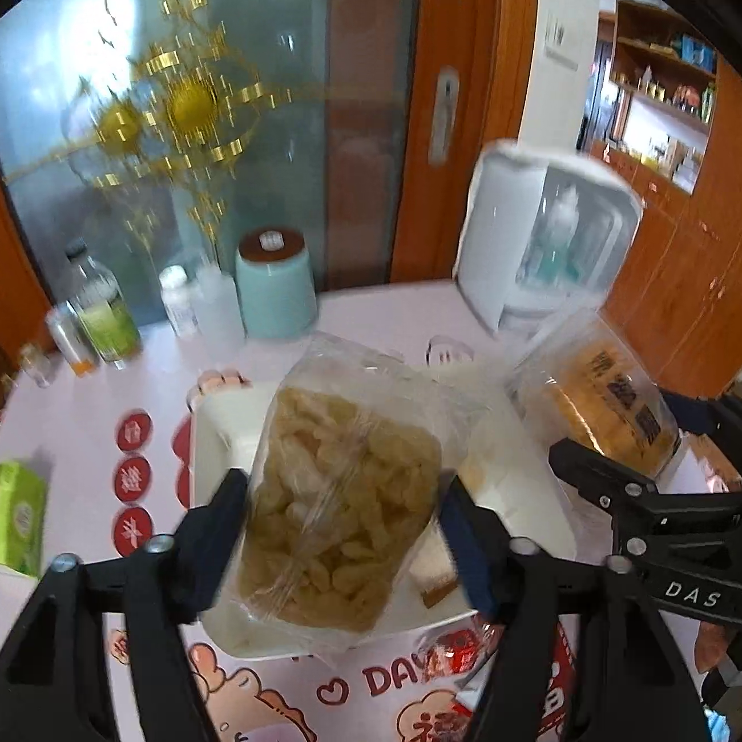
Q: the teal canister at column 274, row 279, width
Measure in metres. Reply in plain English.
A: The real width of the teal canister at column 274, row 279 is roughly 0.099m.
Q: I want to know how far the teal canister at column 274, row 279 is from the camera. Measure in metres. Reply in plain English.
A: The teal canister at column 274, row 279 has a depth from the camera of 0.415m.
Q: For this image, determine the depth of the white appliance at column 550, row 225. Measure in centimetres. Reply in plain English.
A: From where the picture was taken, the white appliance at column 550, row 225 is about 38.0cm away.
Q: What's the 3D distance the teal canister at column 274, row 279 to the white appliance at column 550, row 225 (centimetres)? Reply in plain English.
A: The distance from the teal canister at column 274, row 279 to the white appliance at column 550, row 225 is 38.2cm.
